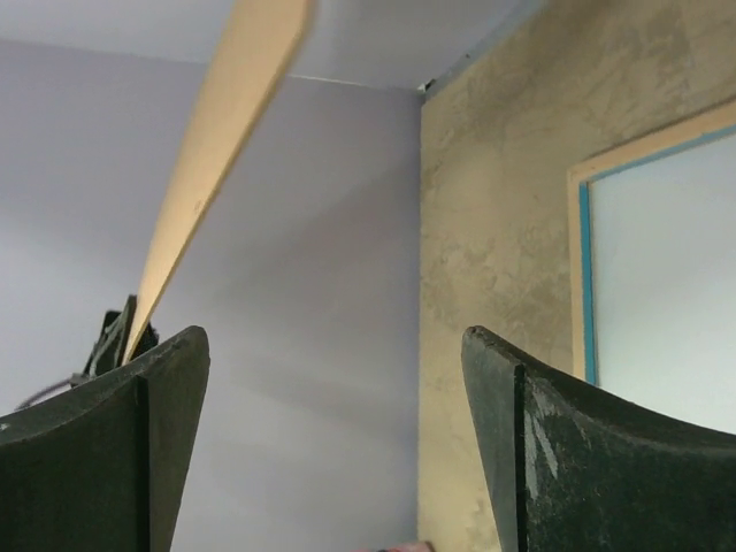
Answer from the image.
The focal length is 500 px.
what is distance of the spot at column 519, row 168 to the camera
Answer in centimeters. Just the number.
53.4
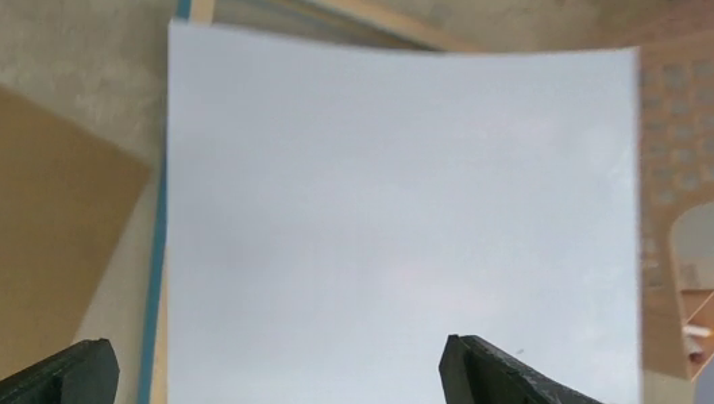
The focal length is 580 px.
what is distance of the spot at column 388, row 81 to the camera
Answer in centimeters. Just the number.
37.1
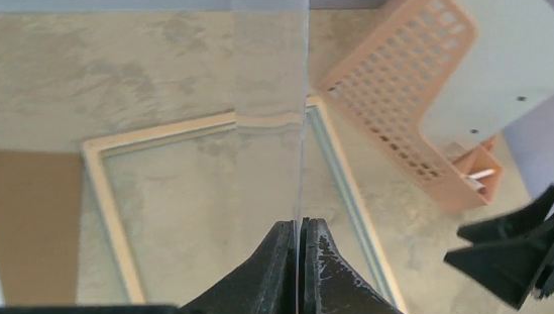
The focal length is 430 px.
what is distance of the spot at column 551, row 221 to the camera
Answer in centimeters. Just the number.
36.0
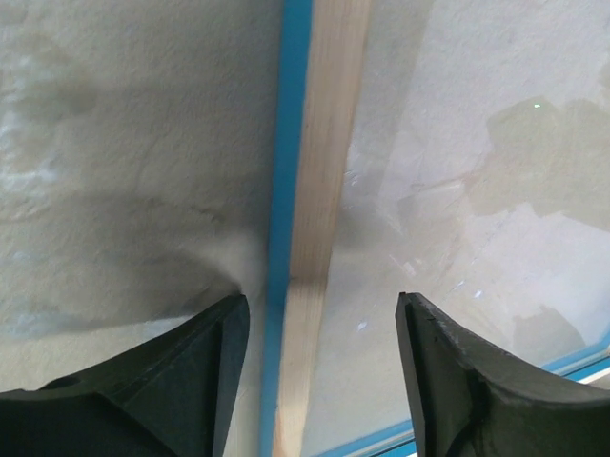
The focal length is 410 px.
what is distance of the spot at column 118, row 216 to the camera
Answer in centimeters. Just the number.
11.8
